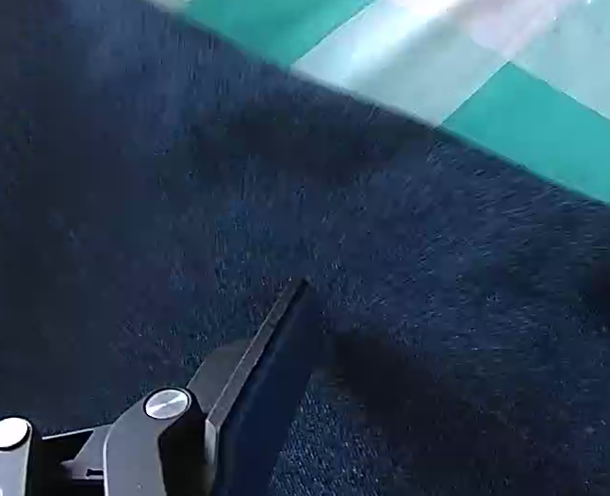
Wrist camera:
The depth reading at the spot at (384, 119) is 15.5 centimeters.
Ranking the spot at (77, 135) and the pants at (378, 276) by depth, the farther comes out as the spot at (77, 135).
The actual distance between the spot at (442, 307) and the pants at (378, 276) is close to 1.7 centimeters.
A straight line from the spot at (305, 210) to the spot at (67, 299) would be 7.3 centimeters long.
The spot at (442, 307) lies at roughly 13.1 centimeters from the camera.
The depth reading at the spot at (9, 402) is 14.6 centimeters.
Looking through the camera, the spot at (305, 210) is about 15.1 centimeters away.
